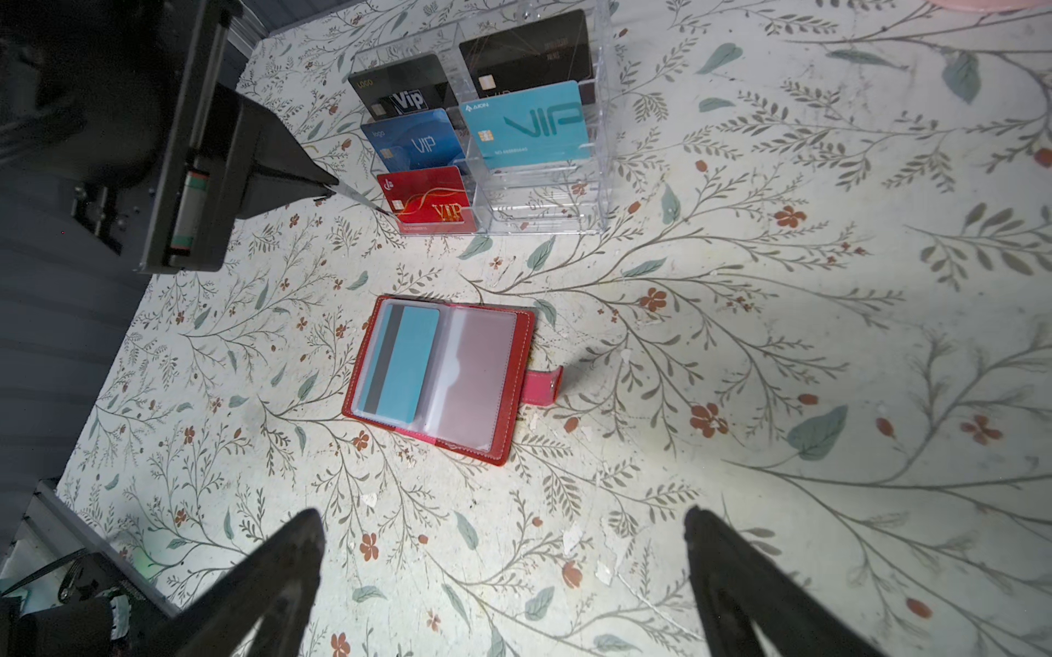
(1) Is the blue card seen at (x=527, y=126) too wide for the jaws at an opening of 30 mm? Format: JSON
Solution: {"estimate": true}
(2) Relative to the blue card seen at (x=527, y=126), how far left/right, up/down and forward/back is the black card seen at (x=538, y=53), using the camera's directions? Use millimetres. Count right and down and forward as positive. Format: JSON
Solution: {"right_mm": 6, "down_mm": -32, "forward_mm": -24}
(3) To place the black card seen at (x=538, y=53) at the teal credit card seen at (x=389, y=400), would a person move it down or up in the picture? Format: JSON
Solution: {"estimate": "down"}
